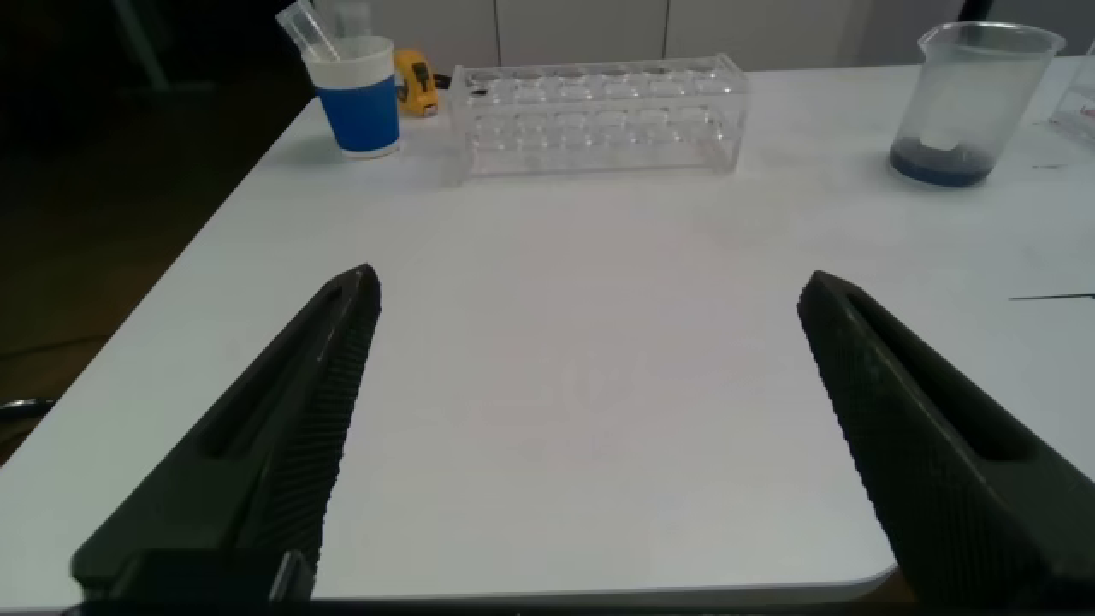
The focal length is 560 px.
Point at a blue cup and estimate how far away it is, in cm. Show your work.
Position in the image: (355, 82)
Edge pixels: (348, 41), (356, 157)
Span in the image = sqrt((356 - 348)^2 + (157 - 41)^2) = 116 px
Physical span ≈ 9.8 cm
Depth = focal length * physical span / span in the image = 560 * 9.8 / 116 = 47.3 cm
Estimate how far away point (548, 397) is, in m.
0.292
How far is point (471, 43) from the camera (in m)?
1.274
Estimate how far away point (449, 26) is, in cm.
123.6
